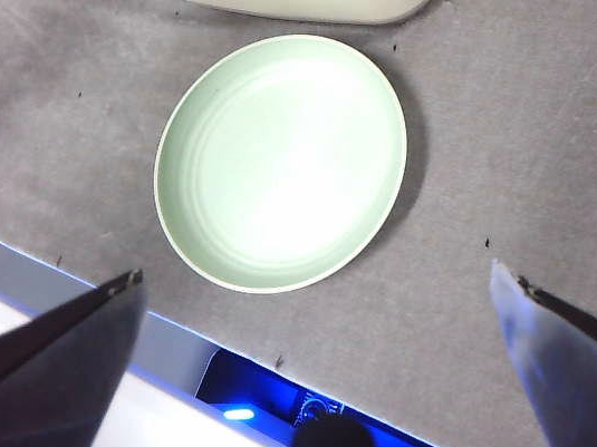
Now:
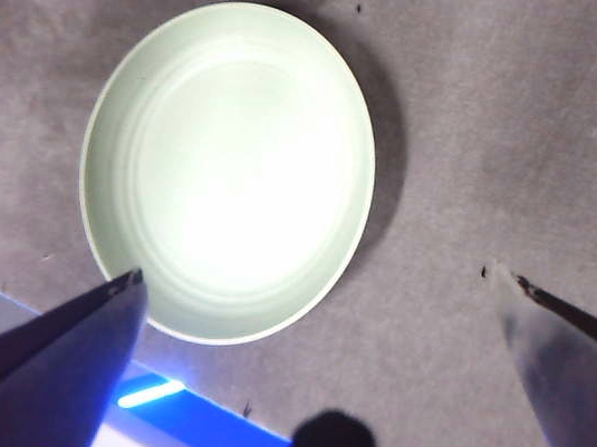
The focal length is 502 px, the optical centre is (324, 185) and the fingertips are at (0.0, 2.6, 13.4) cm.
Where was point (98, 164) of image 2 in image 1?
[173, 152]
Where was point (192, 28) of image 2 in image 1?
[263, 53]
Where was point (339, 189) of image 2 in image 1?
[372, 178]
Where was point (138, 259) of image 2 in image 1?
[196, 232]
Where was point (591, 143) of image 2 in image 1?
[570, 147]
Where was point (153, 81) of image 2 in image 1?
[224, 93]
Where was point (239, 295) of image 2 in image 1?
[281, 263]
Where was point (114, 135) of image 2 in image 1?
[189, 130]
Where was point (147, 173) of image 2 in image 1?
[211, 163]
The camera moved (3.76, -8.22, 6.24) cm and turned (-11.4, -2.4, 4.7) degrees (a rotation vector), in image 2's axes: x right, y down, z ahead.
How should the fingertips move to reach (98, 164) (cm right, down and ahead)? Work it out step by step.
In image 1: (173, 152)
Lens distortion: small
Corrected for the turn = (173, 152) rotated by (11.4, 2.4, -4.7) degrees = (185, 62)
Parallax in y = 62 − 164 = -102 px
Pixels from centre = 62 − 185 = -123 px
Depth = (focal length × move down − pixels from centre × move ahead) / parallax = (502 × (-8.22) − (-123) × 6.24) / (-102) = (-4126.44 − (-767.52)) / (-102) = -3358.92 / (-102) = 32.9 cm
Right of the camera = (x − centre x) × depth / focal length = (98 − 324) × 32.9 / 502 = -14.8 cm
Down from the camera = (y − centre y) × depth / focal length = (164 − 185) × 32.9 / 502 = -1.4 cm
Offset = (right, down, depth) − fingertips = (-14.8, -1.4, 32.9) − (0.0, 2.6, 13.4) = (-14.8, -4.0, 19.5) cm
If I closed now, would that point be between the fingertips? no
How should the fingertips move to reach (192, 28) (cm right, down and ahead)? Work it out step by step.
In image 1: (263, 53)
Lens distortion: small
Corrected for the turn = (263, 53) rotated by (11.4, 2.4, -4.7) degrees = (265, -55)
Parallax in y = -55 − 28 = -83 px
Pixels from centre = -55 − 185 = -240 px
Depth = (focal length × move down − pixels from centre × move ahead) / parallax = (502 × (-8.22) − (-240) × 6.24) / (-83) = (-4126.44 − (-1497.6)) / (-83) = -2628.84 / (-83) = 31.7 cm
Right of the camera = (x − centre x) × depth / focal length = (192 − 324) × 31.7 / 502 = -8.3 cm
Down from the camera = (y − centre y) × depth / focal length = (28 − 185) × 31.7 / 502 = -9.9 cm
Offset = (right, down, depth) − fingertips = (-8.3, -9.9, 31.7) − (0.0, 2.6, 13.4) = (-8.3, -12.5, 18.3) cm
If I closed now, would that point be between the fingertips? no
